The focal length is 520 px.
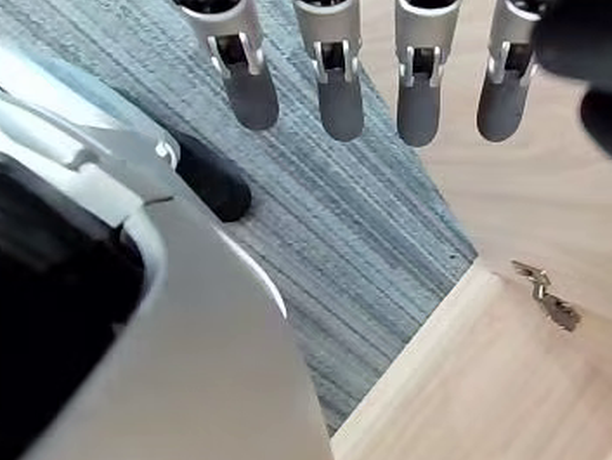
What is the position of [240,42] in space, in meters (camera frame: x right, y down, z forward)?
(-0.016, -0.049, 0.143)

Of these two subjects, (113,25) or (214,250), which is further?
(113,25)

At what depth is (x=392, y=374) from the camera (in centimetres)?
68.3

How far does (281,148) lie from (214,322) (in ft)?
1.753

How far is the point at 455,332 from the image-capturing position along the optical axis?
650mm

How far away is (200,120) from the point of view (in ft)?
2.000

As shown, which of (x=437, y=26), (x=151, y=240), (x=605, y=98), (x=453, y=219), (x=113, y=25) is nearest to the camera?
(x=605, y=98)

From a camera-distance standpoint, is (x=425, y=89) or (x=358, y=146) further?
(x=358, y=146)

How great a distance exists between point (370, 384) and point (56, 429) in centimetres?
66.1

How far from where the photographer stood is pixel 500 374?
0.658 meters

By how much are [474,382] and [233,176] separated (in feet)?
1.294

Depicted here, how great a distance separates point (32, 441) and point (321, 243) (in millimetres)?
567

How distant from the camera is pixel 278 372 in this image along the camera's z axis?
109 mm

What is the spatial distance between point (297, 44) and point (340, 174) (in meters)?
0.156

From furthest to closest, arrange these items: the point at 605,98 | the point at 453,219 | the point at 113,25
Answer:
1. the point at 453,219
2. the point at 113,25
3. the point at 605,98

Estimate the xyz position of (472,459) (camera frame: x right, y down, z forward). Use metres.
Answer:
(0.220, 0.305, 0.669)

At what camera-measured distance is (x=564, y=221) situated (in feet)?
1.331

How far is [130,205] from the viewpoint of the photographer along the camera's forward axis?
0.205 metres

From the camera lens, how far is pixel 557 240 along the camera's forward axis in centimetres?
43.7

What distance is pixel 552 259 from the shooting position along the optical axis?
0.474 metres

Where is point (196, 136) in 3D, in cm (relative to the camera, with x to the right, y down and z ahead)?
(-11.5, -10.2, 61.1)

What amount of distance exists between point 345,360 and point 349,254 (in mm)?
141

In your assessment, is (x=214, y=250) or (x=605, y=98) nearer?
(x=605, y=98)
